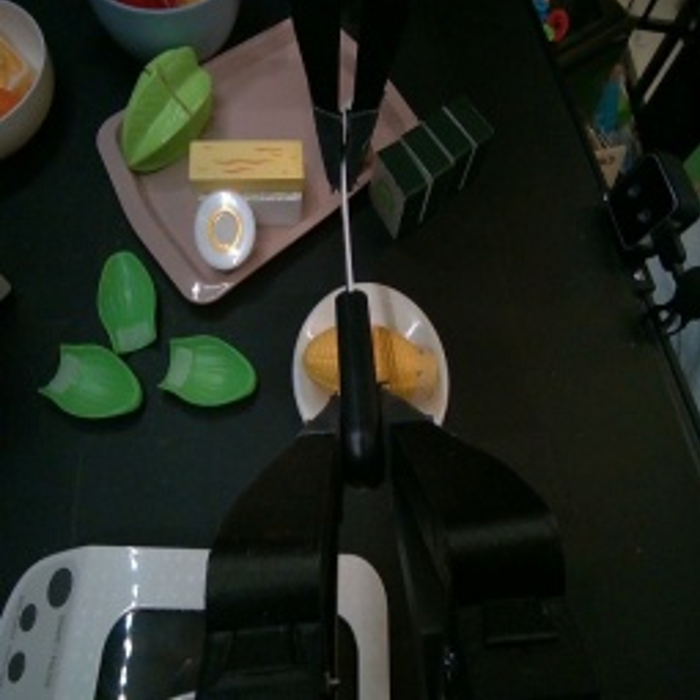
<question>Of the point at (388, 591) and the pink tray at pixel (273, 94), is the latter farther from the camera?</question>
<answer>Yep</answer>
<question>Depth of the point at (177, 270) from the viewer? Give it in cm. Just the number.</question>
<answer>27.2</answer>
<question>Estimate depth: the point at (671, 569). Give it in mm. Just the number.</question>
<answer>249</answer>
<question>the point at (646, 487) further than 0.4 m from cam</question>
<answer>Nope</answer>
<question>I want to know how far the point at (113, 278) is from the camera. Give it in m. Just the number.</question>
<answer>0.267</answer>
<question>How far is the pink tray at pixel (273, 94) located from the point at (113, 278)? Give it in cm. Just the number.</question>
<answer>15.9</answer>
